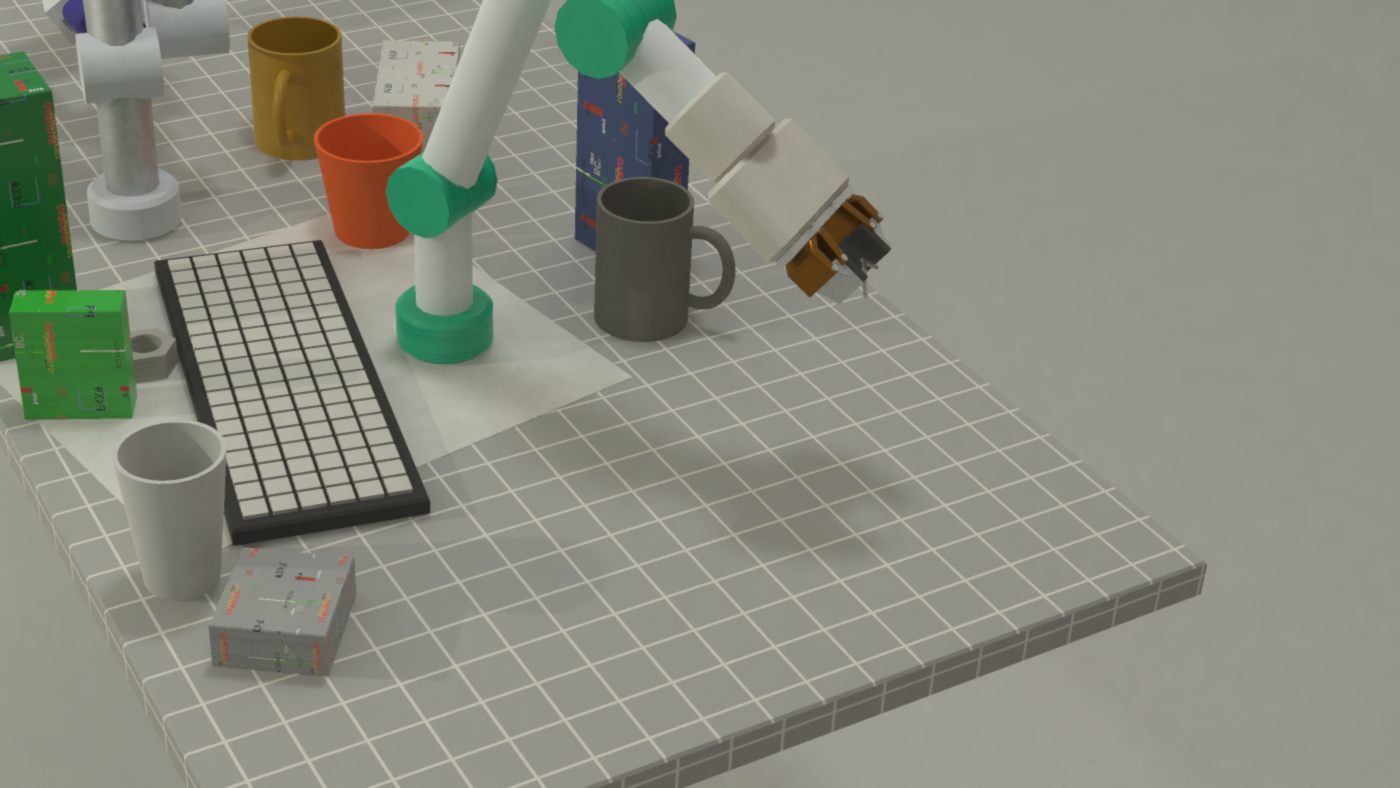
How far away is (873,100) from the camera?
360.3cm

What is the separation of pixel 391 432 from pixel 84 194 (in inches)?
17.75

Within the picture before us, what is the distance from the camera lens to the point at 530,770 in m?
1.255

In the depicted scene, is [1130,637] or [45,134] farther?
[1130,637]

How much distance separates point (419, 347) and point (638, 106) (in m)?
0.246

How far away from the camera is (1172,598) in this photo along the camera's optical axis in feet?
4.761

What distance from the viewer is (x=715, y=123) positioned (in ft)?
4.493

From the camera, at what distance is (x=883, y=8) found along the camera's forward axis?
12.858ft

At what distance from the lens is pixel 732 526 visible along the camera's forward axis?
57.40 inches

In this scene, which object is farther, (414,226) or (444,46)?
(444,46)

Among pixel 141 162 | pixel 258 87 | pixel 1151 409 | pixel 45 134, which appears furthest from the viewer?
pixel 1151 409

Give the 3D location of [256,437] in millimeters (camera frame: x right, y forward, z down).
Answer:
(-301, 1486, 30)

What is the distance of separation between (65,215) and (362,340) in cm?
22.6

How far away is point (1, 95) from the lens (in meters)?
1.481

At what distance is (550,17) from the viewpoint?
381.6cm

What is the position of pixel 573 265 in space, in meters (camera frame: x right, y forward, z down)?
(-0.100, 1.734, -0.102)

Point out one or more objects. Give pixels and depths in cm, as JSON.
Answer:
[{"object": "box", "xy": [283, 611], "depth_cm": 131.3}]

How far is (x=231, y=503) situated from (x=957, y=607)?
1.559 ft
